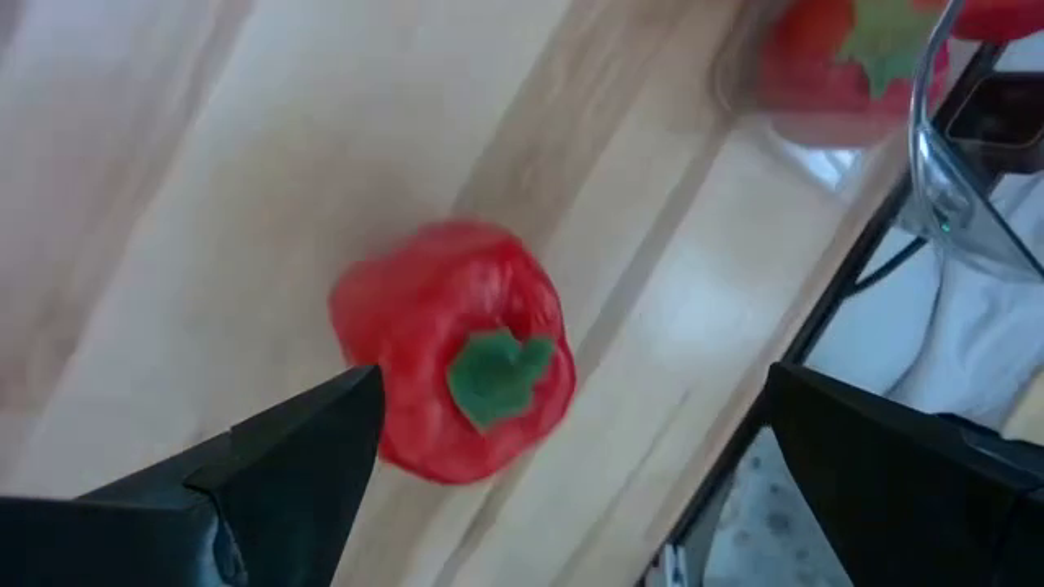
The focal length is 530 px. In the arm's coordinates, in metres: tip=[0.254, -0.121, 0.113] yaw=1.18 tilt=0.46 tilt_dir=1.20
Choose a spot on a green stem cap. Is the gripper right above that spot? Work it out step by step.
Green stem cap: at (493, 383)
Where the gripper would land: (486, 315)
Offset right in the image: about -0.001 m
Offset up in the image: about -0.018 m
Image right, in the arm's axes = (cos(yaw), sin(yaw)) = (cos(1.18), sin(1.18)) = (0.381, 0.925)
Image up, in the arm's axes = (-sin(yaw), cos(yaw)) = (-0.925, 0.381)
Move = offset right * image right + offset up * image up = -0.001 * (0.381, 0.925) + (-0.018) * (-0.925, 0.381) = (0.016, -0.008) m
Goal = tip + move = (0.254, -0.121) + (0.016, -0.008) = (0.270, -0.129) m
Length of the move = sqrt(0.016^2 + (-0.008)^2) = 0.018 m
Lined up (within 0.02 m)? 0.018 < 0.02, so yes
